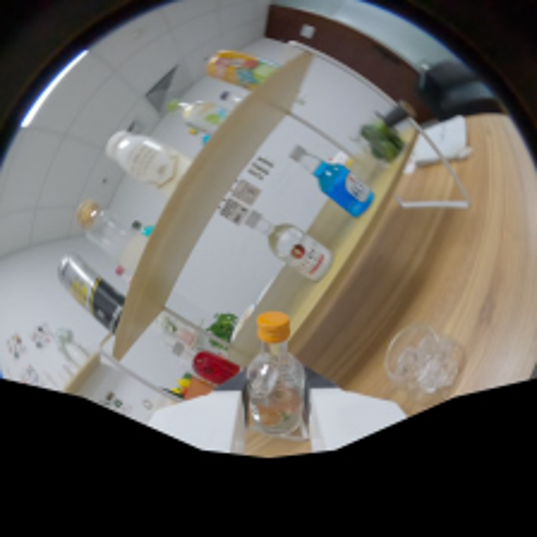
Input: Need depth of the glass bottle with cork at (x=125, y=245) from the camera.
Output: It's roughly 19.4 centimetres from the lens.
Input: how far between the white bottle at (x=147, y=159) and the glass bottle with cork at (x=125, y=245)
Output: The distance is about 9.8 centimetres.
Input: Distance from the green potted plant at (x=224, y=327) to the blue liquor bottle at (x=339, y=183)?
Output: Roughly 137.7 centimetres in a straight line.
